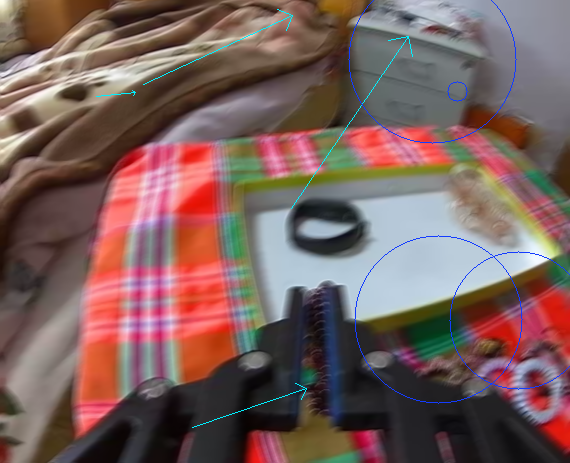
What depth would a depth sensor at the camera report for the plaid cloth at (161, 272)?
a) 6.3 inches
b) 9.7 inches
b
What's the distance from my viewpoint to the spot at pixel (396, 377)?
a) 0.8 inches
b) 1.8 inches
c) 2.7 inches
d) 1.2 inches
c
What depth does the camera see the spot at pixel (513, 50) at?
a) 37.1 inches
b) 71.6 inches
a
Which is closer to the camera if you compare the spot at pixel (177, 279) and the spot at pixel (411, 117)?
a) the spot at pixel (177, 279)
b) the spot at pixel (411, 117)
a
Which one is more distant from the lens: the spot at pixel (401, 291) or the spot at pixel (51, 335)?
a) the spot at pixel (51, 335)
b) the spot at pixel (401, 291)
a
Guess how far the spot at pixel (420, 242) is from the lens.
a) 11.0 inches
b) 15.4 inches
a
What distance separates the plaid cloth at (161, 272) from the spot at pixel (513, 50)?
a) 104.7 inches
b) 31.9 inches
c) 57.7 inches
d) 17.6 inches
c
